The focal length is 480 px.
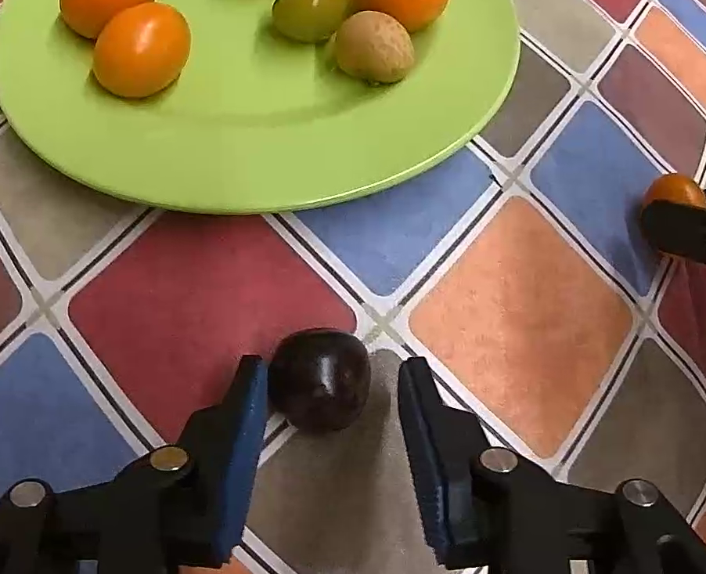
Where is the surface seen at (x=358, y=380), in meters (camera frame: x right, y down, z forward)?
(0.001, 0.024, 0.123)

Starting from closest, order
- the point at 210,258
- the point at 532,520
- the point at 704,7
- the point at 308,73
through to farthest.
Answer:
1. the point at 532,520
2. the point at 210,258
3. the point at 308,73
4. the point at 704,7

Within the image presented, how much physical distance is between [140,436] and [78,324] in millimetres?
39

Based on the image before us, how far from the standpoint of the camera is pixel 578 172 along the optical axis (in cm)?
17.7

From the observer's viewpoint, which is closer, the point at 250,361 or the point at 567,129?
the point at 250,361

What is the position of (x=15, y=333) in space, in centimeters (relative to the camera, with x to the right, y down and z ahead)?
(-10.6, 1.7, 12.5)

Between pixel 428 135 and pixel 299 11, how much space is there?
0.064 meters

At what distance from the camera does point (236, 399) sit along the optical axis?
0.332 ft

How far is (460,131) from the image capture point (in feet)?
0.484

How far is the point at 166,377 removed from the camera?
0.131m

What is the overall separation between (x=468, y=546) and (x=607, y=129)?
19.0 cm

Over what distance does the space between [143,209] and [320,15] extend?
0.091m

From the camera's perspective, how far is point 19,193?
13.7 centimetres

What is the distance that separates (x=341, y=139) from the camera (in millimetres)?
145

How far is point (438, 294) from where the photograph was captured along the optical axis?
0.498 feet

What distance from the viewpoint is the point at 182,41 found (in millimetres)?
140

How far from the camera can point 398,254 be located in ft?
0.503

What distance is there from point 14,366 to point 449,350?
5.41 inches

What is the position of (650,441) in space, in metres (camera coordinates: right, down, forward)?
(0.112, 0.060, 0.150)

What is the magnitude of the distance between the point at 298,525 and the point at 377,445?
0.033m

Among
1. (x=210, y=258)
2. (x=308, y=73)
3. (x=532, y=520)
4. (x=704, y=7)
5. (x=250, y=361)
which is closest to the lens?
(x=532, y=520)

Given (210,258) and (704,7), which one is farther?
(704,7)

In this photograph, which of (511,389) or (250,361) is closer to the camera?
(250,361)
